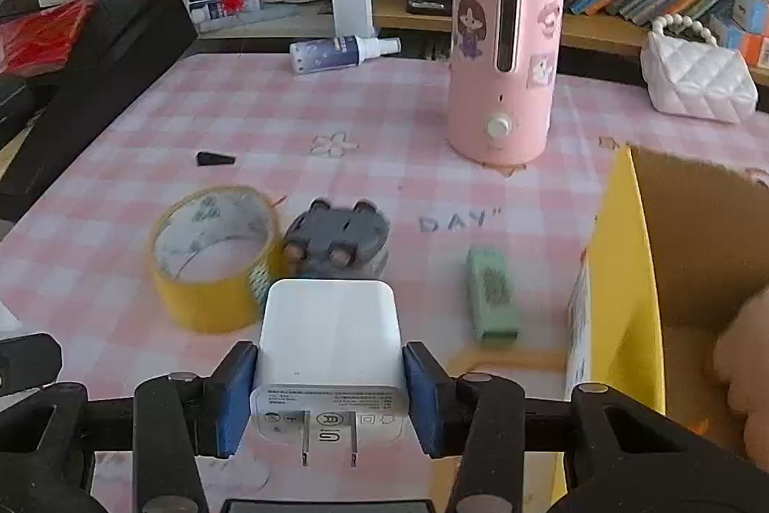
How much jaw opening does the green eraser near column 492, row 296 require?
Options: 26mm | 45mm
26mm
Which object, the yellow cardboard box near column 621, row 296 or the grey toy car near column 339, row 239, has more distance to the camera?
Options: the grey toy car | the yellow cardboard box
the grey toy car
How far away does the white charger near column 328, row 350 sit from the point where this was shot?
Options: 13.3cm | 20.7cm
13.3cm
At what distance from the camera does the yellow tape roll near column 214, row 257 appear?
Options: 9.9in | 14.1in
14.1in
